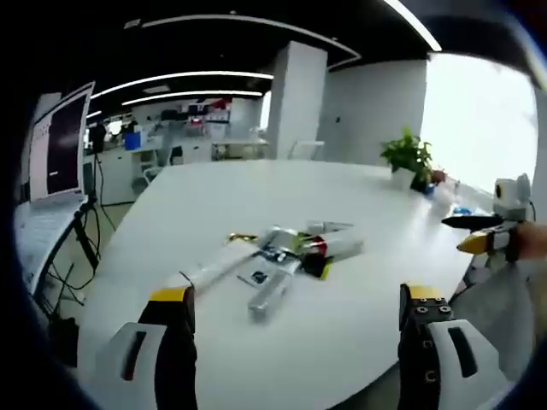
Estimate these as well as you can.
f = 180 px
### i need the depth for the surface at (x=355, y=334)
20.2 cm

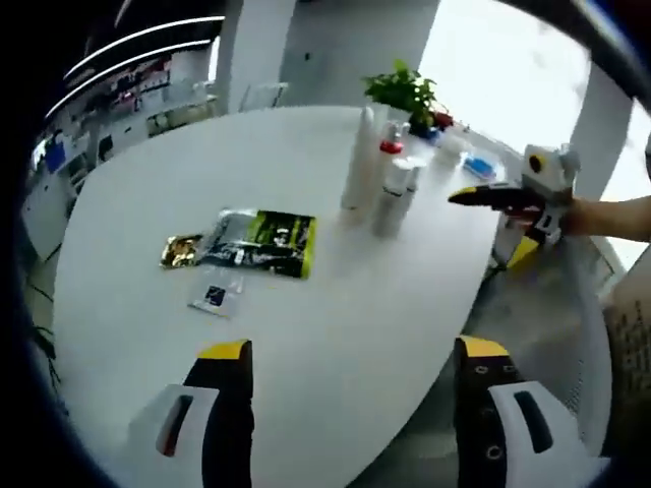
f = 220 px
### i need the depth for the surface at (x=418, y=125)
95.1 cm

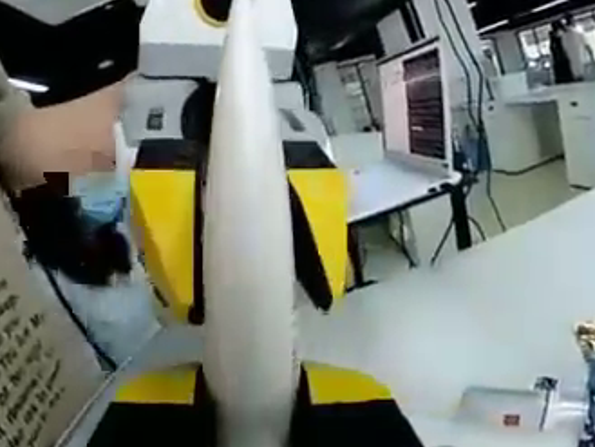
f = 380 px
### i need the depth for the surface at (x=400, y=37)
410.5 cm

